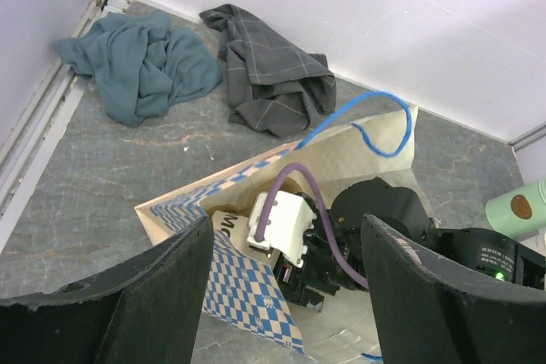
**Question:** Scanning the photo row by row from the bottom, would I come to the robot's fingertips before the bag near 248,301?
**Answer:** No.

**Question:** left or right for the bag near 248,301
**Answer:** Easy: left.

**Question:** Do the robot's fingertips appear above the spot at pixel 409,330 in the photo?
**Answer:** Yes.

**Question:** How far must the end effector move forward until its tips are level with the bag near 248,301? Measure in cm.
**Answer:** Roughly 1.6 centimetres ahead of the tips.

